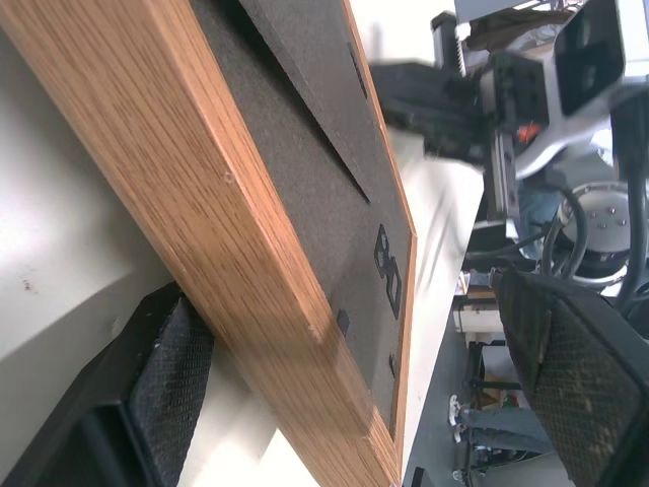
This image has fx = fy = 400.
How far back from the lens is point column 155, row 445 in mm? Answer: 62 millimeters
How far back from the lens is point column 20, row 304 in mm? Answer: 70 millimeters
How far back from the lens is point column 384, row 353 in mm? Answer: 118 millimeters
How far back from the lens is point column 41, row 140 in mm? Answer: 72 millimeters
How far back from the lens is point column 155, row 221 in mm? Answer: 66 millimeters
How far back from the lens is point column 350, row 380 in mm? Answer: 84 millimeters
Q: distance between point column 155, row 221 and point column 384, row 353 in mm? Answer: 78 millimeters
Measure how far point column 334, row 394 and point column 20, row 304 are from each other. Answer in mm. Answer: 60 millimeters
